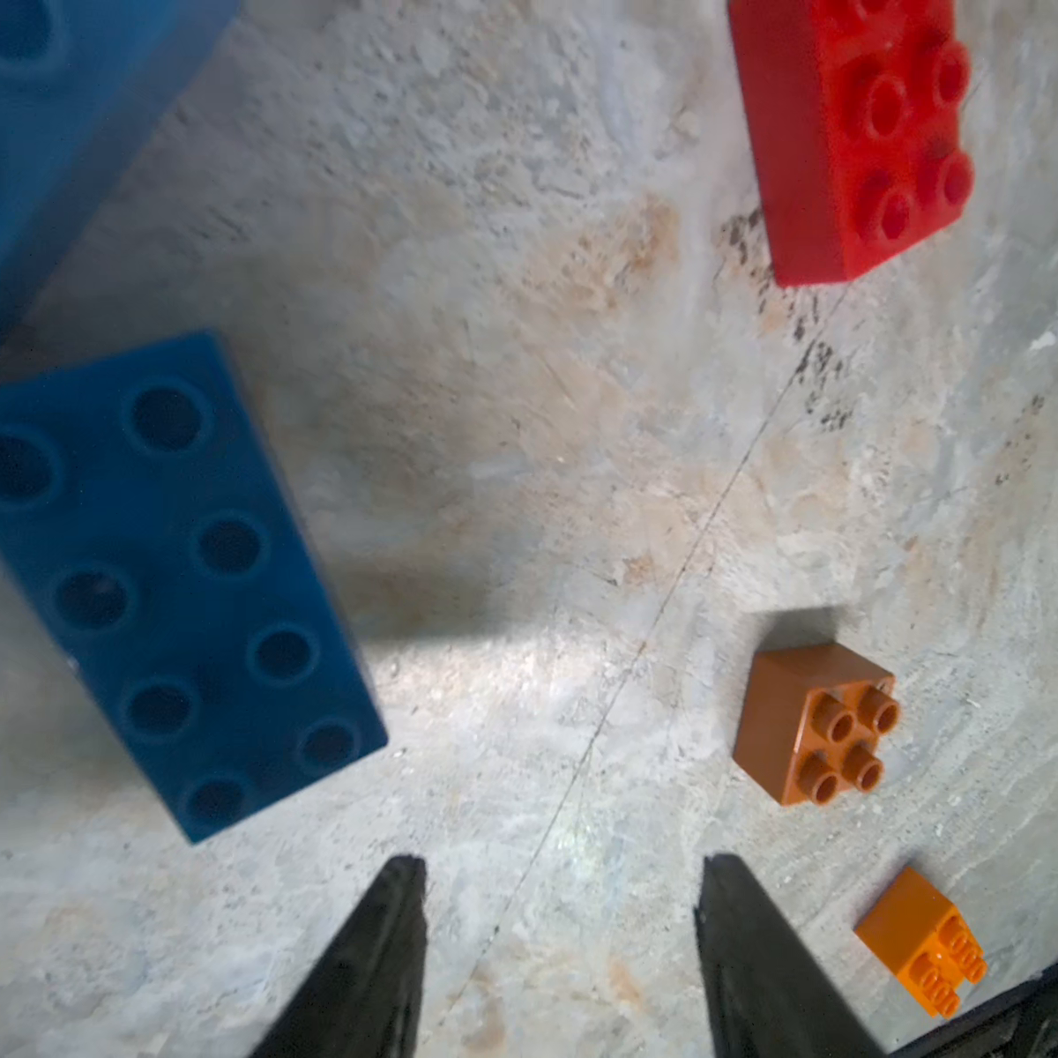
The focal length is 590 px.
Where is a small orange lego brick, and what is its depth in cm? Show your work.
Pixel: (916, 935)
Opposite edges: (895, 975), (959, 911)
Size in the image = sqrt((959 - 895)**2 + (975 - 911)**2) = 91 px
Physical size ~ 3.1 cm
Distance from the camera = focal length * physical size / size in the image = 590 * 3.1 / 91 = 20.1 cm
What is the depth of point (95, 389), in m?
0.068
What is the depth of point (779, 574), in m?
0.152
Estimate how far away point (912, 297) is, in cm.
14.5
